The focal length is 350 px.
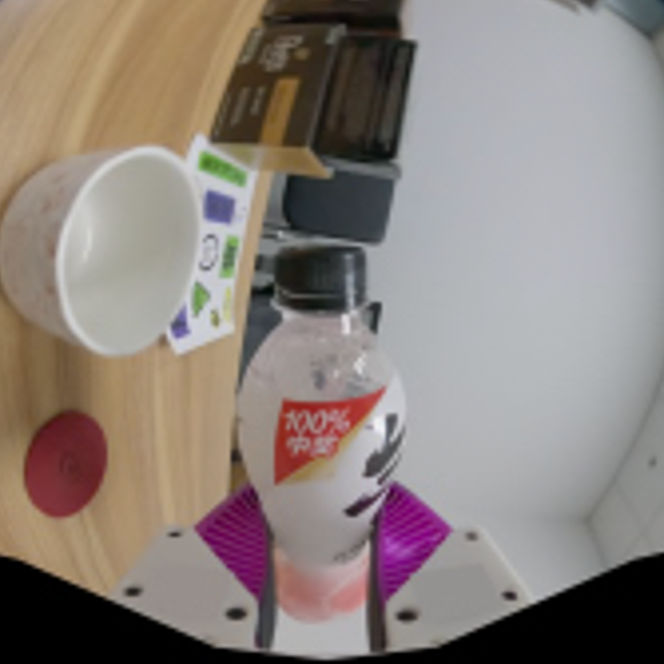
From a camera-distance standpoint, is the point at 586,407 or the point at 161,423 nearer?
the point at 161,423

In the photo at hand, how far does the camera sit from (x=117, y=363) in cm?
23.2

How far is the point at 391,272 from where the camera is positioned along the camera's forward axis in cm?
148.3

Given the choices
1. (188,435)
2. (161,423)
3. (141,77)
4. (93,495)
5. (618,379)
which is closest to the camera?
(141,77)

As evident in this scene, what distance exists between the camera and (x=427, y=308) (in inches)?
58.48

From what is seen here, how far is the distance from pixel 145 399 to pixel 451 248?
1.39 m

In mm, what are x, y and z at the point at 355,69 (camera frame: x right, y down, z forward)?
(21, -225, 233)

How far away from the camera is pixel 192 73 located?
204mm

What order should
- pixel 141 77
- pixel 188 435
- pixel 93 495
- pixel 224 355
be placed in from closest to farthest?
1. pixel 141 77
2. pixel 93 495
3. pixel 188 435
4. pixel 224 355

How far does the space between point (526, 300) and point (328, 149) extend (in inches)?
56.12

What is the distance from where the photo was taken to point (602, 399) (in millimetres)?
1380

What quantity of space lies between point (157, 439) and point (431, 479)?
1656mm

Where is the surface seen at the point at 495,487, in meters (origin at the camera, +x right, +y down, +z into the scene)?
(0.887, 0.828, 1.597)

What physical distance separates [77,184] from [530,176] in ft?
5.41

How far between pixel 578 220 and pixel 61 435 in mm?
1799

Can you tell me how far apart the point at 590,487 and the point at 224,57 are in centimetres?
237.4

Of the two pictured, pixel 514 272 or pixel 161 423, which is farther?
pixel 514 272

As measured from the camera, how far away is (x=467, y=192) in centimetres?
133.5

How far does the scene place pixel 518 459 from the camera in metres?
1.54

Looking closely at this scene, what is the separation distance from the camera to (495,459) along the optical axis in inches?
61.62

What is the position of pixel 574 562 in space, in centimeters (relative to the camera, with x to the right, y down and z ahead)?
(135.8, 125.4, 120.0)

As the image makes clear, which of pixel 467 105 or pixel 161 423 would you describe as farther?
pixel 467 105

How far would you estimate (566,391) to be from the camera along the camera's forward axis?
4.662 ft
